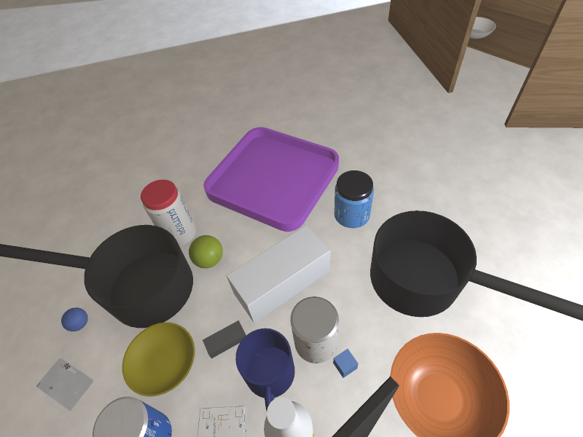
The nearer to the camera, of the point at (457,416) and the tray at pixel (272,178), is the point at (457,416).
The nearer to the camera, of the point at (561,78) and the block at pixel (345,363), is the block at pixel (345,363).
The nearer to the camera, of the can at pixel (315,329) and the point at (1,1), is the can at pixel (315,329).
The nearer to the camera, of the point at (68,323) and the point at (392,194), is the point at (68,323).
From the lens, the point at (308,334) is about 568 mm away.
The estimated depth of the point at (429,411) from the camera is 591 mm.
